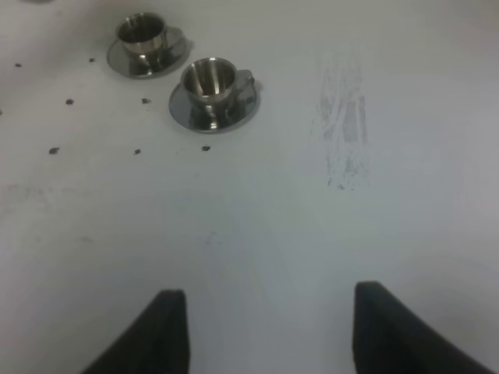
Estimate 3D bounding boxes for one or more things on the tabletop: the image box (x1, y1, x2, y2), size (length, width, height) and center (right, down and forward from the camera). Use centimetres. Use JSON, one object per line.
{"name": "metal saucer", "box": [169, 70, 260, 133], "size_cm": [9.2, 7.0, 1.6], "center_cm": [-3.6, -8.6, 48.9]}

